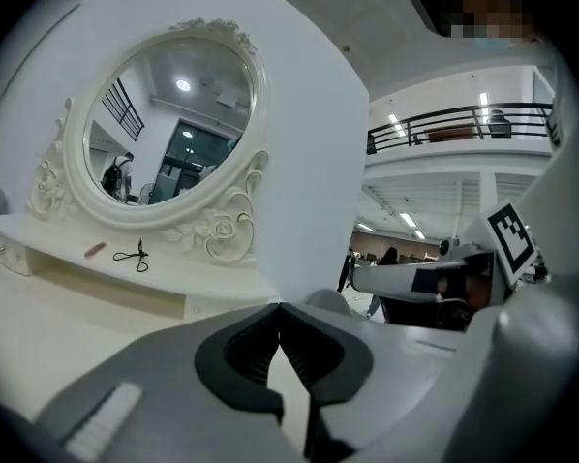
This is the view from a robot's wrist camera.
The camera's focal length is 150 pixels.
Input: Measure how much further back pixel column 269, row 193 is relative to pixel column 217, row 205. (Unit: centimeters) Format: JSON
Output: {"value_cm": 11.1}
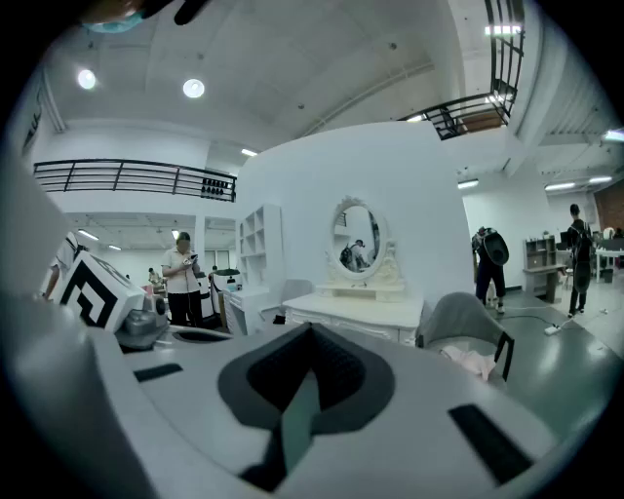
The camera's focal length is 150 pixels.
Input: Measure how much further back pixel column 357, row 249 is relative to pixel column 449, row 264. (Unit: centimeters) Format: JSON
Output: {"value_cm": 48.4}
